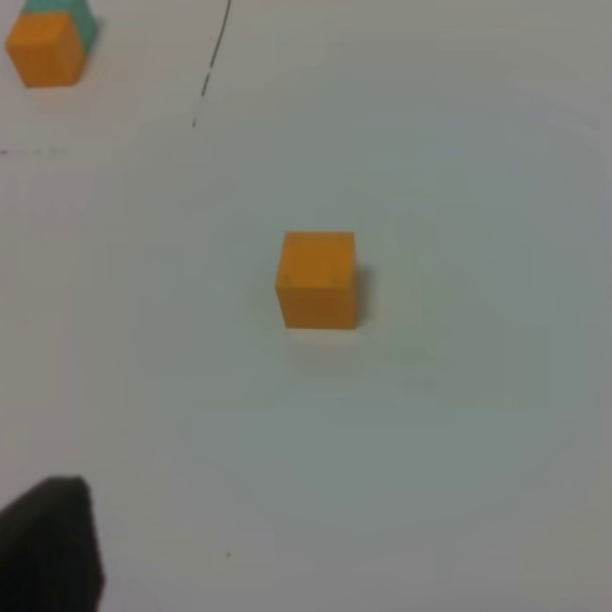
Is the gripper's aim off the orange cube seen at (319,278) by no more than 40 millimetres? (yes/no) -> no
